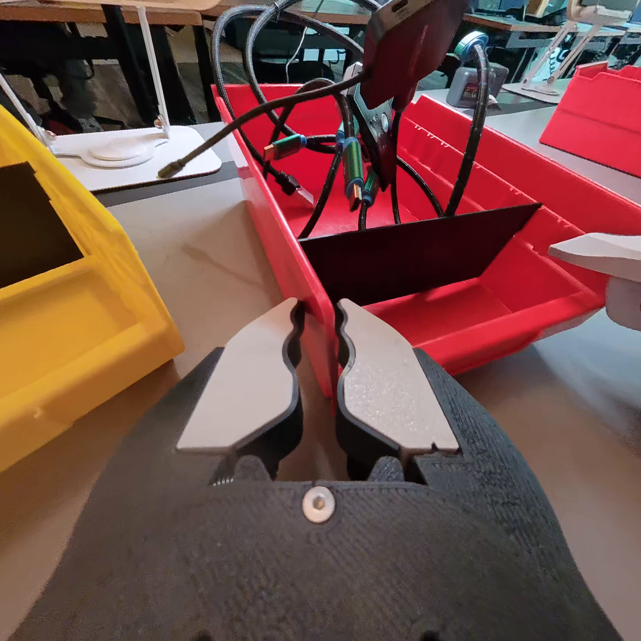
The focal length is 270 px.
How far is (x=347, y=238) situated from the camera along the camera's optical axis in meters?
0.154

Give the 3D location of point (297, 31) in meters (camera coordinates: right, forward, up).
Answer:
(-0.118, 1.393, 1.495)

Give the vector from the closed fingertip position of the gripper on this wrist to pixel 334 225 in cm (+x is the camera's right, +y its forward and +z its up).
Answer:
(1.6, 14.7, 9.4)

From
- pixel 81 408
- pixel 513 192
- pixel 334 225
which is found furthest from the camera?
pixel 334 225

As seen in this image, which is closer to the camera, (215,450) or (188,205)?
(215,450)

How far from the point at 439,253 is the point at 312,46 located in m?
1.874

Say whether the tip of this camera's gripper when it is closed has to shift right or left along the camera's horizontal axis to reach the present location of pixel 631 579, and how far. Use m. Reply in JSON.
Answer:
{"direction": "right", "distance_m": 0.159}

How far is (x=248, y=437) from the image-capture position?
0.065 meters

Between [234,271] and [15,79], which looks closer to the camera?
[234,271]

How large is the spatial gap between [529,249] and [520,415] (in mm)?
126

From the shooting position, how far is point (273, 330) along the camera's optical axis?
0.102 metres

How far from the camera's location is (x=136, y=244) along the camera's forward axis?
0.258 m

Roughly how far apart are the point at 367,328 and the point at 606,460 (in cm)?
19.8

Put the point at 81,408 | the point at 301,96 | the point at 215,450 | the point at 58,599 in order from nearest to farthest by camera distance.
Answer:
1. the point at 58,599
2. the point at 215,450
3. the point at 81,408
4. the point at 301,96

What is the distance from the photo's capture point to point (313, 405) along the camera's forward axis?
0.583 ft

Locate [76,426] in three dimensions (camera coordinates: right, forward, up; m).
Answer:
(-0.143, 0.158, -0.062)

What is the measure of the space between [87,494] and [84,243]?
0.176 m

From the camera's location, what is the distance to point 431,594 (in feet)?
0.131

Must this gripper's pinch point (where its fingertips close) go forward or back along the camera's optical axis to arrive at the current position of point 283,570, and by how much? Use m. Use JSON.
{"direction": "back", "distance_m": 0.102}

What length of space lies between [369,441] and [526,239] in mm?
229

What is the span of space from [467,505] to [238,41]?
1.848m

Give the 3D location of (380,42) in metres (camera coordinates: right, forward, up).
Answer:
(0.033, 0.150, 0.155)

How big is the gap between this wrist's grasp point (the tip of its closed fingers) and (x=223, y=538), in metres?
0.110

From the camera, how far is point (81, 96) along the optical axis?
1.444m

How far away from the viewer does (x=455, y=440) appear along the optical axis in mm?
65

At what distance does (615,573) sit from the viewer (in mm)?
138

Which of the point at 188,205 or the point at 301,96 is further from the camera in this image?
the point at 188,205
